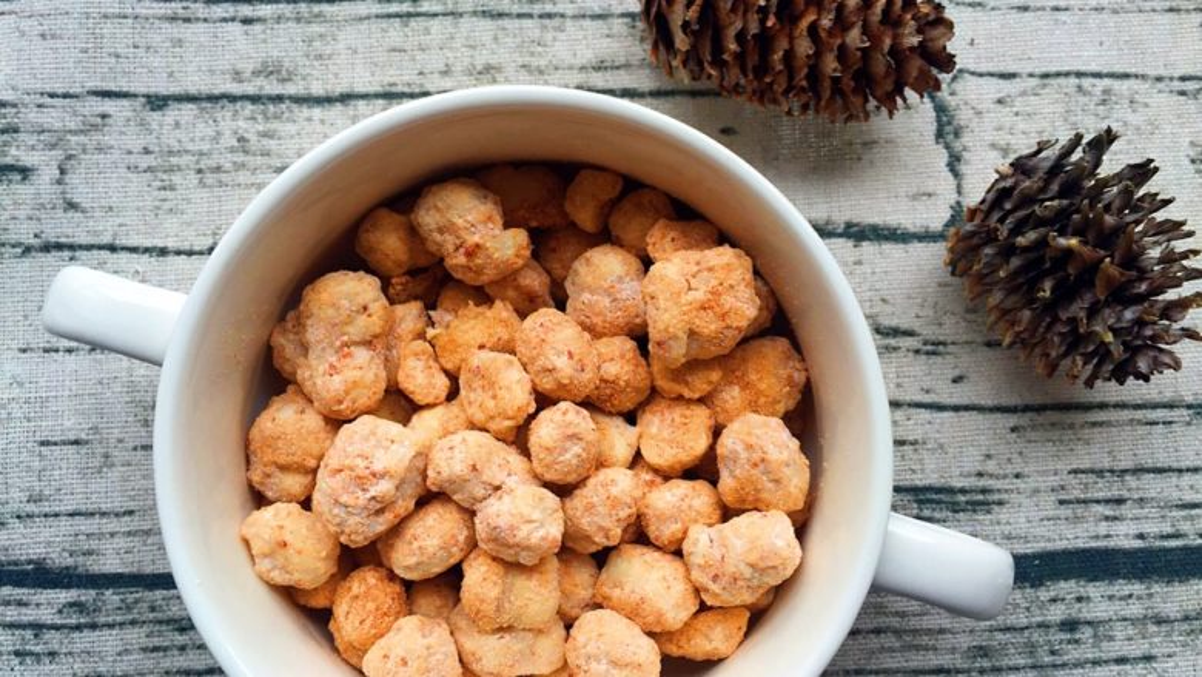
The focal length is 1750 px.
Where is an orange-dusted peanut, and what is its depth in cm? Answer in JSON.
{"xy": [342, 343], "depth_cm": 29.6}
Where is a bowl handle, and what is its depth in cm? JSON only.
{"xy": [111, 313], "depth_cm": 28.6}
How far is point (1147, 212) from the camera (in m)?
0.318
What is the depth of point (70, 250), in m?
0.338
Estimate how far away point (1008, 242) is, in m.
0.320
